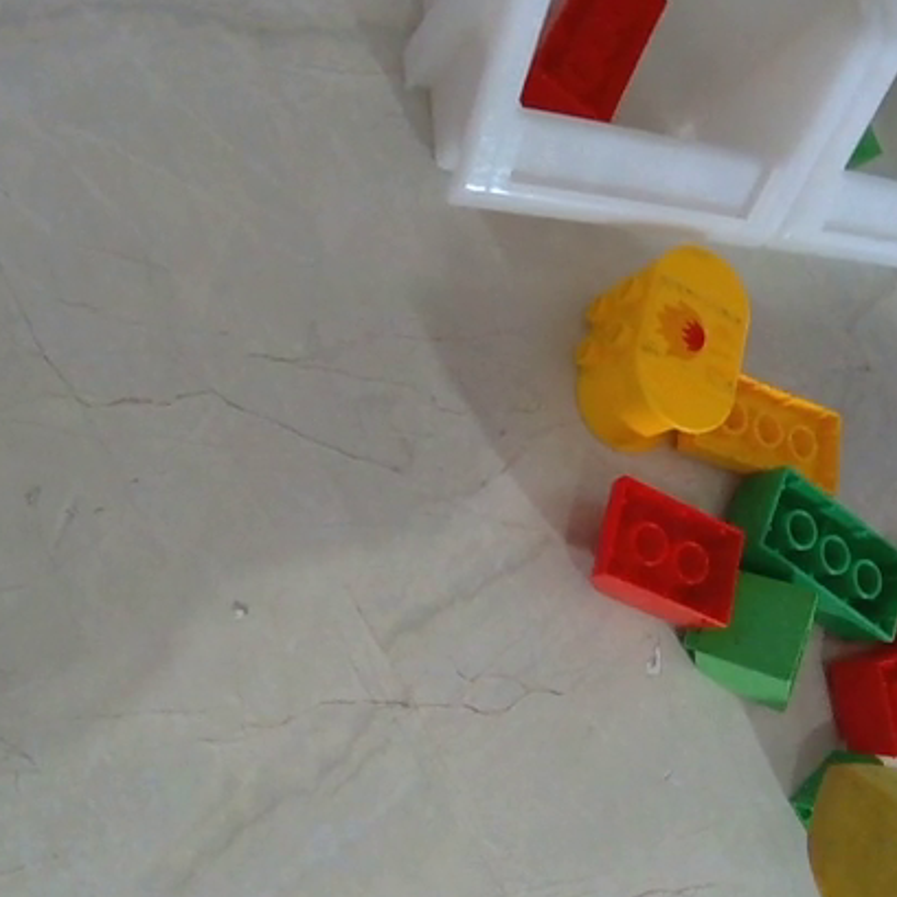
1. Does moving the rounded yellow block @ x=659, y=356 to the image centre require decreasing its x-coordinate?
yes
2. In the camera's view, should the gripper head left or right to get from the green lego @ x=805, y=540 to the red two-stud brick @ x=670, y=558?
left
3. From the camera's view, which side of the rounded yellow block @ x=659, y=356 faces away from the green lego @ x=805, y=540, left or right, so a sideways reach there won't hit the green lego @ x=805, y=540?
left
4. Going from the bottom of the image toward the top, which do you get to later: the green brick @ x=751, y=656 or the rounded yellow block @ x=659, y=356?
the rounded yellow block
